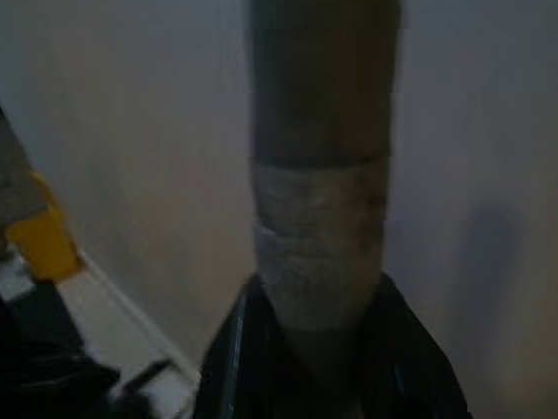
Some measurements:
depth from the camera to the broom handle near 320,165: Estimated at 5.9 cm.
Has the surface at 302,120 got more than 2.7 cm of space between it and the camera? yep
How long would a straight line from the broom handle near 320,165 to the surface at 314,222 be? Looks like 0.9 cm.
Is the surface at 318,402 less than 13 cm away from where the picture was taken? yep
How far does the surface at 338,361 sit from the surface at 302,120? approx 4.5 cm
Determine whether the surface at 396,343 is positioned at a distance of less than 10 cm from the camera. yep
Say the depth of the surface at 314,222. Somewhere near 6.2 cm.
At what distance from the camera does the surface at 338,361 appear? 7.5 cm or so.
